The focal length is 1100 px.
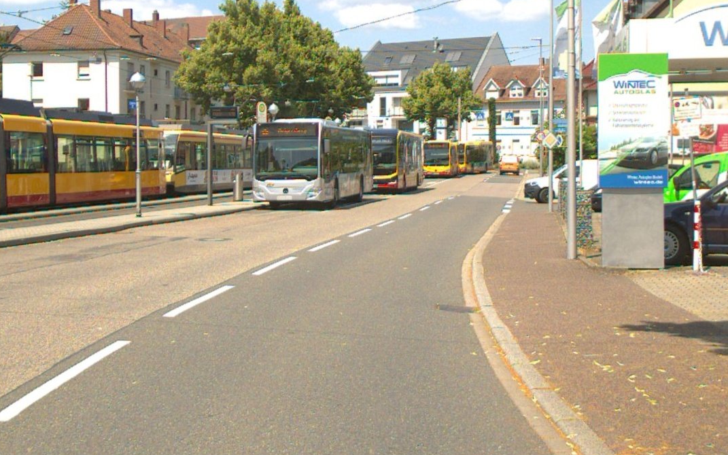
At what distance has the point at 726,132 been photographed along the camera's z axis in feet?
166

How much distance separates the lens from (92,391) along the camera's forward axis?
299 inches

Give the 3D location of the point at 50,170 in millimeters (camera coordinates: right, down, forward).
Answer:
(-10350, -1796, 35872)

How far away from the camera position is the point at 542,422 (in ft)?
22.9

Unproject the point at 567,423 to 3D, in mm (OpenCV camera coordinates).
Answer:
(1272, 1172, 7025)

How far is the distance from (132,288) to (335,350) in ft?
16.5

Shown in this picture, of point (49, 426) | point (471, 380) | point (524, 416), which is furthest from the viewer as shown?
point (471, 380)

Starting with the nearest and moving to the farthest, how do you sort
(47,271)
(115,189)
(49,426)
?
1. (49,426)
2. (47,271)
3. (115,189)

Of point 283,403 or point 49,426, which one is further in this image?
point 283,403

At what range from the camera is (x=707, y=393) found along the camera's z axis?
24.9ft

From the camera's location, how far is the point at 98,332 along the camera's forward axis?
398 inches

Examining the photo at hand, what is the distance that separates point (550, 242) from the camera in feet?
73.1

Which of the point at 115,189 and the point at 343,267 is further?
the point at 115,189

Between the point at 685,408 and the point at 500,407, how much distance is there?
1.16 metres

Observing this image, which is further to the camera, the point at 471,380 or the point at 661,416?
the point at 471,380

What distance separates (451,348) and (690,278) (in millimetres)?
6488

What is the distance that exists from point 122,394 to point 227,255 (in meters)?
11.3

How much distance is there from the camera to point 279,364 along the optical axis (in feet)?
28.6

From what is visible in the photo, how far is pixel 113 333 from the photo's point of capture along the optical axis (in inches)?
401

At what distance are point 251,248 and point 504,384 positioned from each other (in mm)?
12527

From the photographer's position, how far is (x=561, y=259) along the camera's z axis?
18.0 m

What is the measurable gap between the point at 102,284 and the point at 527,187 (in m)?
34.5

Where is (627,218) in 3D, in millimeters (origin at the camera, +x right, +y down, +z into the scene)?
(3872, -139, 16373)
